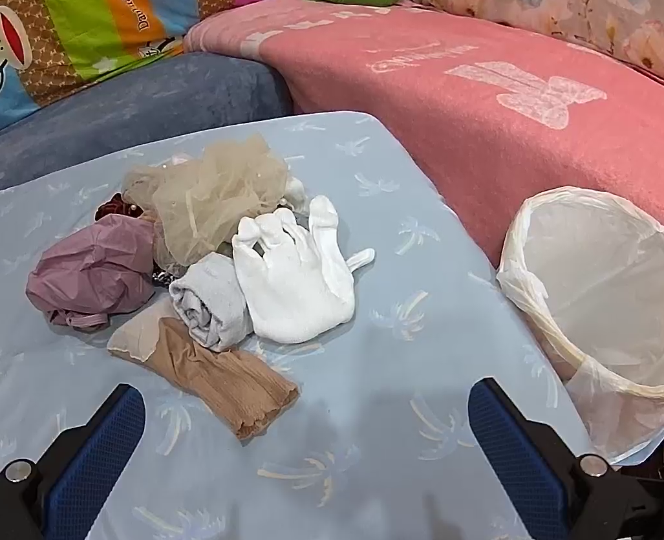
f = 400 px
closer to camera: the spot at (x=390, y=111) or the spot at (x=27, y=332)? the spot at (x=27, y=332)
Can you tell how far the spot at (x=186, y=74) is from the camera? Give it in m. approximately 0.797 meters
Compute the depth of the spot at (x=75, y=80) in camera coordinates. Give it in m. approximately 0.781 meters
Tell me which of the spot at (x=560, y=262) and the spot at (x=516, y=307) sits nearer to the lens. the spot at (x=516, y=307)
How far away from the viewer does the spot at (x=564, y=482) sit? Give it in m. approximately 0.064 meters
